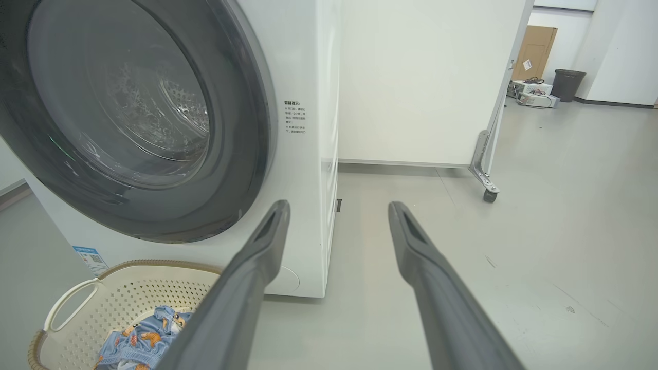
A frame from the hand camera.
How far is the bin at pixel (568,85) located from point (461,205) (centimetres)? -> My estimate is 245.3 cm.
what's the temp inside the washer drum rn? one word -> Unknown
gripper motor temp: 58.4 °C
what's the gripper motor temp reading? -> 58.4 °C
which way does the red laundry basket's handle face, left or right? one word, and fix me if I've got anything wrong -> Beige
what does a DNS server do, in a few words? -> Translates domain names to IP addresses
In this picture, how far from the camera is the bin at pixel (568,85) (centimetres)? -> It's about 226.8 cm away.
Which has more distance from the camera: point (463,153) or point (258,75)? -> My answer is point (463,153).
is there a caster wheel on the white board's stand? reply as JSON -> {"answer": "yes"}
